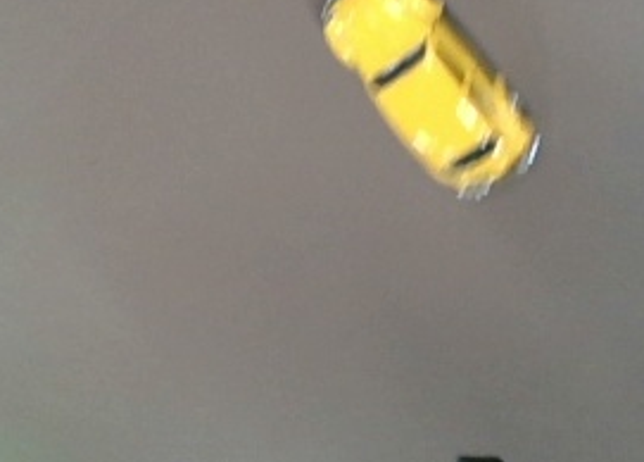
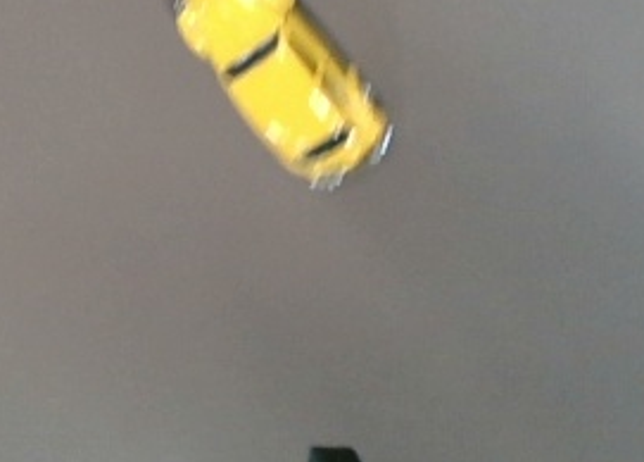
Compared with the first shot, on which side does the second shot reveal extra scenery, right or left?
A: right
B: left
A
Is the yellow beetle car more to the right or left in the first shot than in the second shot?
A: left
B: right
B
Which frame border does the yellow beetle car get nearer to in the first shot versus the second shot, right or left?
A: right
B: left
A
